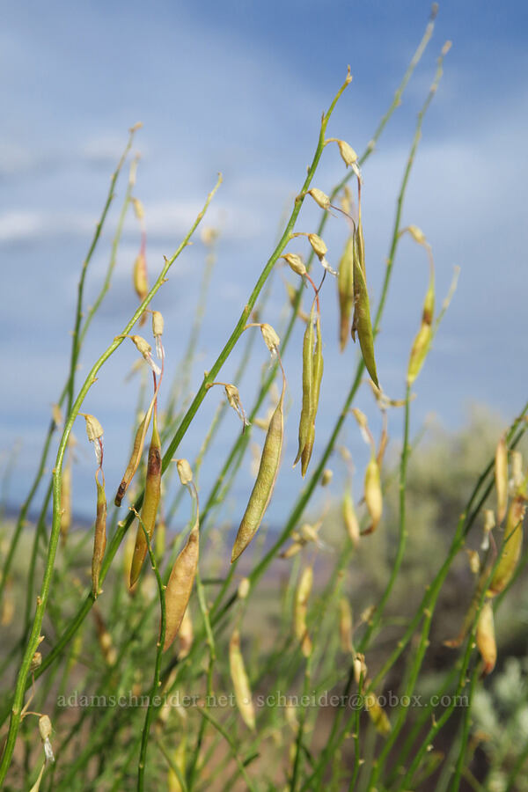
What is the depth value of the yellow seed pod seen at (180, 586) in inches?
8.0 inches
How far does the camera sit from the seed pod seen at (263, 480) in inches?
7.6 inches
How long is the seed pod seen at (263, 480) from one end to the other in inches?
1.2 inches
Work out how long the yellow seed pod seen at (180, 586) is. Use inches.
0.9 inches
